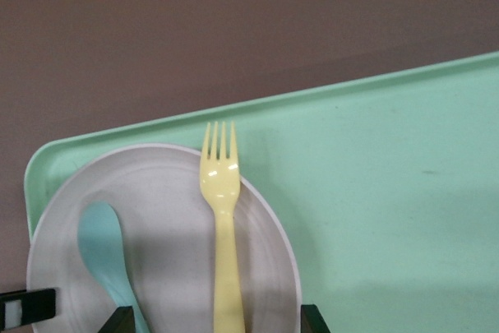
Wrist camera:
To place the tray @ (376,170) at the plate @ (148,181), the robot would have to move it horizontally to the left in the image.
The correct sideways move for the gripper to line up with the teal spoon @ (100,242) is to the left.
compared to the fork @ (219,168), the tray @ (376,170) is more to the right in this shot.
Sliding the plate @ (148,181) over to the teal spoon @ (100,242) would move it in the image in this vertical direction: down.
